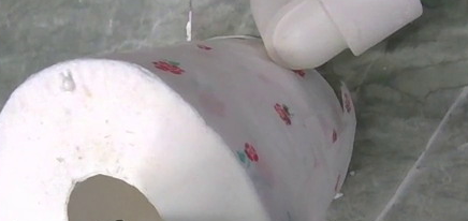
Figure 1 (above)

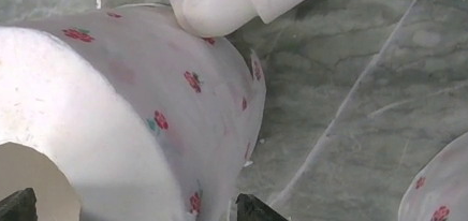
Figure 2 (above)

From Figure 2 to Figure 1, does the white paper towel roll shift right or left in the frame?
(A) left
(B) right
B
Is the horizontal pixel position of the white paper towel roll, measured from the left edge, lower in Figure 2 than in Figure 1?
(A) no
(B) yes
B
